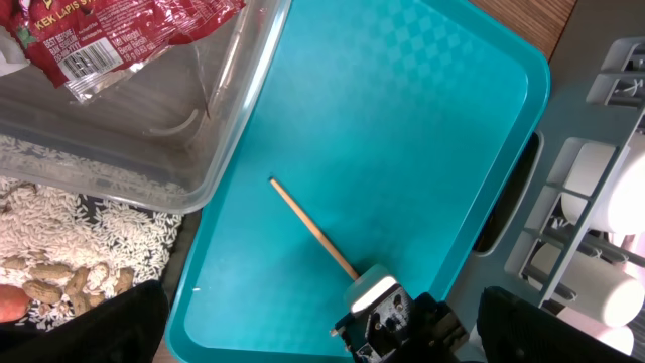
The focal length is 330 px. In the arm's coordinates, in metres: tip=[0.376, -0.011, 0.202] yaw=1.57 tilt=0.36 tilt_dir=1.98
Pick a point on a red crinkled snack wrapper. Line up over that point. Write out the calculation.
Red crinkled snack wrapper: pixel (82, 36)
Where the gripper would land: (244, 149)
Offset right in the image ≈ -0.095 m
Offset up in the image ≈ 0.083 m
Image right, in the arm's axes = (cos(yaw), sin(yaw)) = (cos(1.57), sin(1.57)) = (0.001, 1.000)
Image up, in the arm's axes = (-sin(yaw), cos(yaw)) = (-1.000, 0.001)
Move = offset right × image right + offset up × image up = -0.095 × (0.001, 1.000) + 0.083 × (-1.000, 0.001) = (-0.083, -0.095) m
Goal = tip + move = (0.376, -0.011) + (-0.083, -0.095) = (0.293, -0.106) m
Length of the move = √((-0.083)² + (-0.095)²) = 0.126 m
Lined up already (within 0.02 m)? 0.126 ≥ 0.02, so no
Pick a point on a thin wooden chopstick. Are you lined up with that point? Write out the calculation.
Thin wooden chopstick: pixel (316, 232)
Where the gripper would land: (244, 149)
Offset right in the image ≈ 0.065 m
Offset up in the image ≈ -0.087 m
Image right, in the arm's axes = (cos(yaw), sin(yaw)) = (cos(1.57), sin(1.57)) = (0.001, 1.000)
Image up, in the arm's axes = (-sin(yaw), cos(yaw)) = (-1.000, 0.001)
Move = offset right × image right + offset up × image up = 0.065 × (0.001, 1.000) + (-0.087) × (-1.000, 0.001) = (0.087, 0.065) m
Goal = tip + move = (0.376, -0.011) + (0.087, 0.065) = (0.463, 0.054) m
Length of the move = √(0.087² + 0.065²) = 0.109 m
Lined up (within 0.02 m)? 0.109 ≥ 0.02, so no
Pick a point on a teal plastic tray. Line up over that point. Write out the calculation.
Teal plastic tray: pixel (401, 101)
Where the gripper would land: (244, 149)
Offset right in the image ≈ 0.150 m
Offset up in the image ≈ 0.039 m
Image right, in the arm's axes = (cos(yaw), sin(yaw)) = (cos(1.57), sin(1.57)) = (0.001, 1.000)
Image up, in the arm's axes = (-sin(yaw), cos(yaw)) = (-1.000, 0.001)
Move = offset right × image right + offset up × image up = 0.150 × (0.001, 1.000) + 0.039 × (-1.000, 0.001) = (-0.039, 0.150) m
Goal = tip + move = (0.376, -0.011) + (-0.039, 0.150) = (0.337, 0.139) m
Length of the move = √((-0.039)² + 0.150²) = 0.155 m
Lined up already (within 0.02 m)? 0.155 ≥ 0.02, so no
